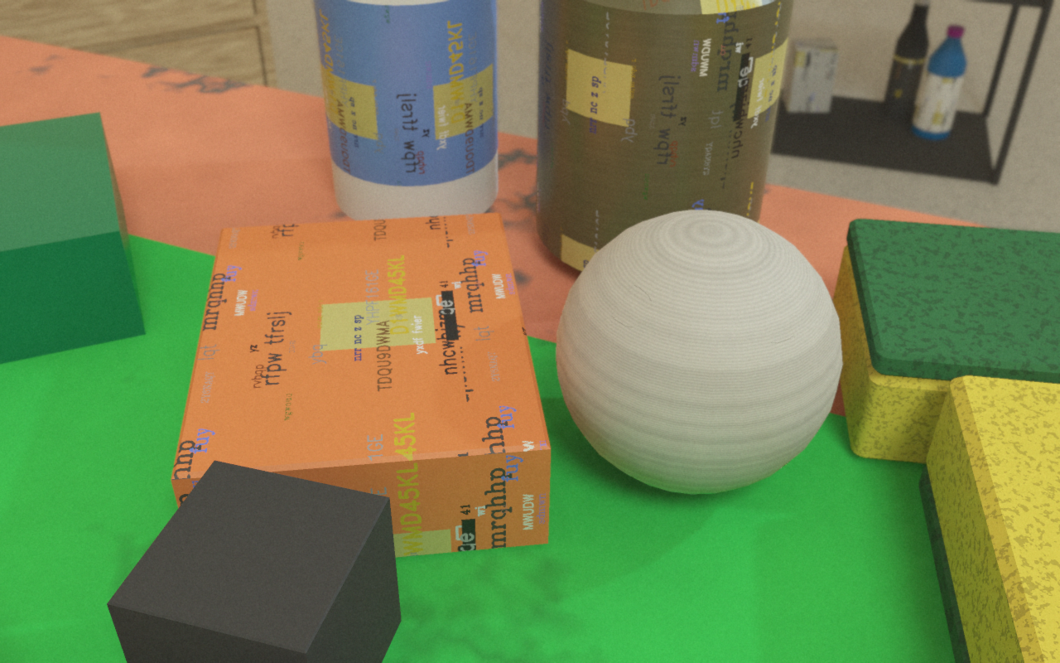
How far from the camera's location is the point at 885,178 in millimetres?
1868

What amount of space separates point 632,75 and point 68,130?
156 millimetres

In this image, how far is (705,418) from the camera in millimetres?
190

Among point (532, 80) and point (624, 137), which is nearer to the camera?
point (624, 137)

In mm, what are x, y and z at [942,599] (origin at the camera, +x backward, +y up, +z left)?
(-200, -50, -77)

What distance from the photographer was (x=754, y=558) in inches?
8.25

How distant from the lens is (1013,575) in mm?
168

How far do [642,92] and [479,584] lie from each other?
11.8cm

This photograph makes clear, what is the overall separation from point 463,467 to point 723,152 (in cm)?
11.1

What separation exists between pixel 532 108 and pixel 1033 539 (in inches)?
77.52

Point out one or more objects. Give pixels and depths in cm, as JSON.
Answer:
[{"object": "box", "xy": [376, 375], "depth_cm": 21.2}, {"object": "cube", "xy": [264, 576], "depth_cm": 16.3}]

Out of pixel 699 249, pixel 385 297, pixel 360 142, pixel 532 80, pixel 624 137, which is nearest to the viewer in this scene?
pixel 699 249

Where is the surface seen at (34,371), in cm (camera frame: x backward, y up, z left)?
(-25.4, -1.0, 11.8)

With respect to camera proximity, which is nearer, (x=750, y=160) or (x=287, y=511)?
(x=287, y=511)

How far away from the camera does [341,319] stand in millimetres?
227

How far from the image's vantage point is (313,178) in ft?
1.104

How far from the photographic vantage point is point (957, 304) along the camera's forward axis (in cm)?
22.8

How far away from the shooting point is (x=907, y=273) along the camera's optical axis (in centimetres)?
23.8
